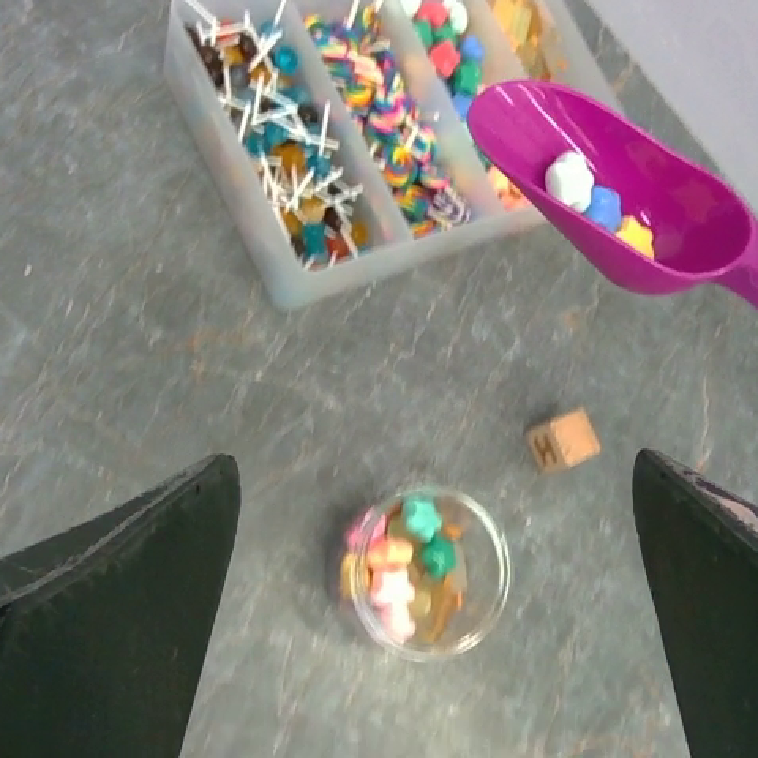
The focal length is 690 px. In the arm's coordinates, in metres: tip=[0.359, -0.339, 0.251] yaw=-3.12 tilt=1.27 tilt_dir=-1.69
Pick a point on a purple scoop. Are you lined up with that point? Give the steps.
Purple scoop: at (536, 119)
Going straight down, the gripper lands at: (251, 567)
Offset right in the image: about 0.064 m
Offset up in the image: about 0.155 m
Image right, in the arm's axes = (cos(yaw), sin(yaw)) = (cos(-3.12), sin(-3.12)) = (-1.000, -0.022)
Image up, in the arm's axes = (-sin(yaw), cos(yaw)) = (0.022, -1.000)
Move = offset right * image right + offset up * image up = 0.064 * (-1.000, -0.022) + 0.155 * (0.022, -1.000) = (-0.061, -0.156) m
Target = tip + move = (0.359, -0.339) + (-0.061, -0.156) = (0.298, -0.495) m
Distance to move = sqrt((-0.061)^2 + (-0.156)^2) = 0.168 m
Lined up (within 0.02 m)? 0.168 >= 0.02, so no
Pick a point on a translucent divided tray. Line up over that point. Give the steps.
Translucent divided tray: at (299, 283)
Going straight down, the gripper lands at: (251, 567)
Offset right in the image: about 0.005 m
Offset up in the image: about 0.144 m
Image right, in the arm's axes = (cos(yaw), sin(yaw)) = (cos(-3.12), sin(-3.12)) = (-1.000, -0.022)
Image up, in the arm's axes = (-sin(yaw), cos(yaw)) = (0.022, -1.000)
Move = offset right * image right + offset up * image up = 0.005 * (-1.000, -0.022) + 0.144 * (0.022, -1.000) = (-0.002, -0.144) m
Target = tip + move = (0.359, -0.339) + (-0.002, -0.144) = (0.357, -0.483) m
Distance to move = sqrt((-0.002)^2 + (-0.144)^2) = 0.144 m
Lined up already (within 0.02 m)? 0.144 >= 0.02, so no
